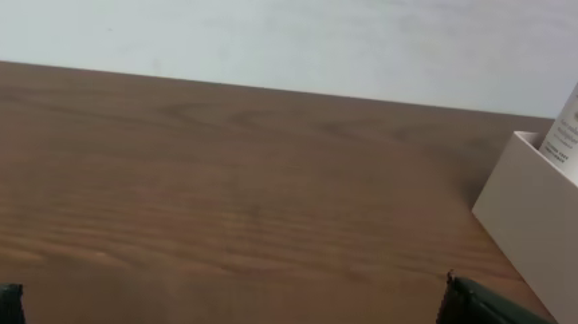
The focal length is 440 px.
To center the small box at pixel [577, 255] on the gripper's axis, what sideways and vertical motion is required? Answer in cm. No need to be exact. Right by 25cm; down by 13cm
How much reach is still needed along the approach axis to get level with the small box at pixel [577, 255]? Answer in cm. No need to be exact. Around 17cm
